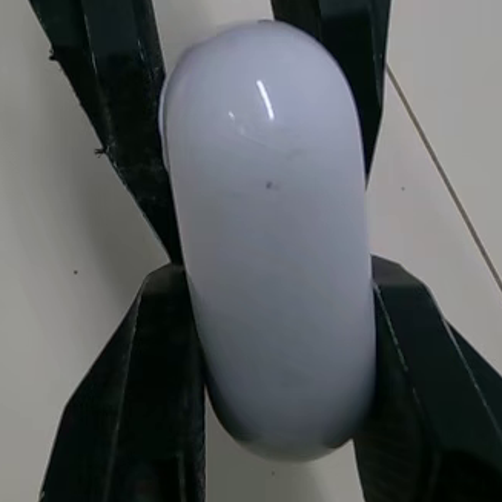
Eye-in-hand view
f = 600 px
the white earbud z distance from camera (cm) ... 6.1
estimated width of the white earbud (cm) ... 2.1
the white earbud length (cm) ... 5.1
